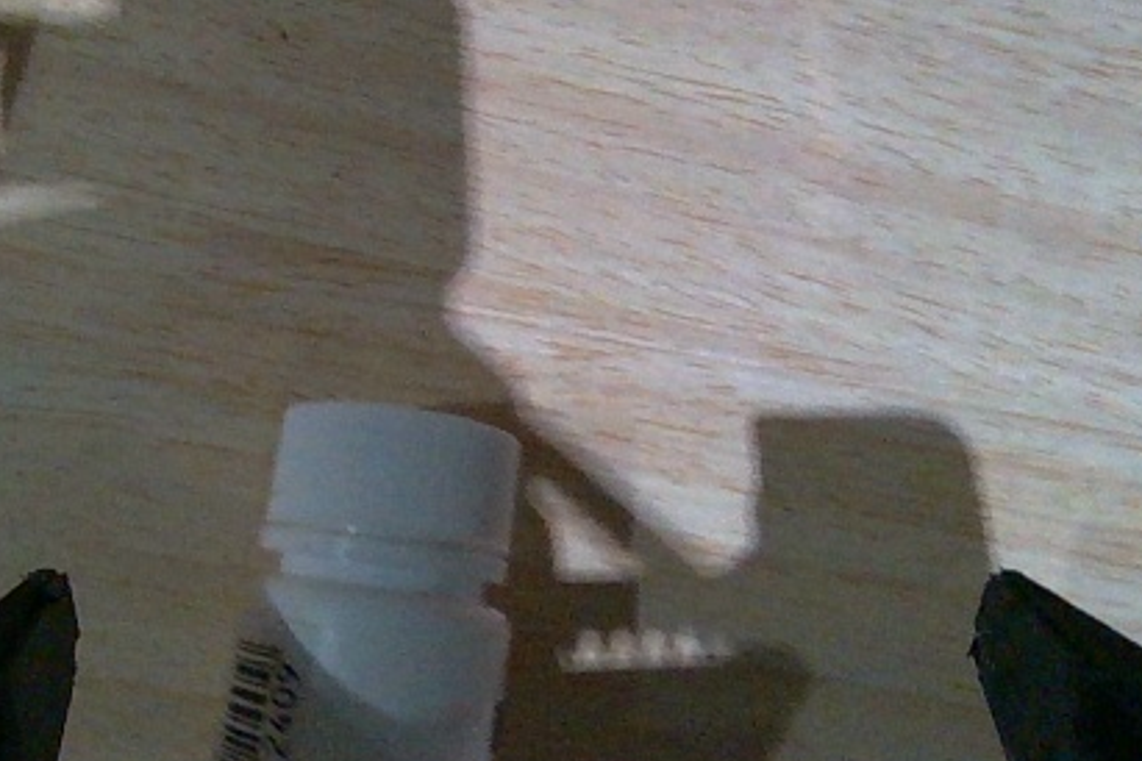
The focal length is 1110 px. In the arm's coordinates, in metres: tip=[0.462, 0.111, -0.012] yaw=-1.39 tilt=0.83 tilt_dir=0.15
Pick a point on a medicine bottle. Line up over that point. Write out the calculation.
Medicine bottle: at (354, 745)
Where the gripper would land: (515, 614)
Error right in the image ≈ -0.014 m
Error up in the image ≈ -0.012 m
Image right, in the arm's axes = (cos(yaw), sin(yaw)) = (cos(-1.39), sin(-1.39)) = (0.180, -0.984)
Image up, in the arm's axes = (-sin(yaw), cos(yaw)) = (0.984, 0.180)
Move = error right × image right + error up × image up = -0.014 × (0.180, -0.984) + (-0.012) × (0.984, 0.180) = (-0.014, 0.012) m
New position = tip + move = (0.462, 0.111) + (-0.014, 0.012) = (0.448, 0.123) m
Distance to move = √((-0.014)² + 0.012²) = 0.018 m
Lined up already (within 0.02 m)? 0.018 < 0.02, so yes
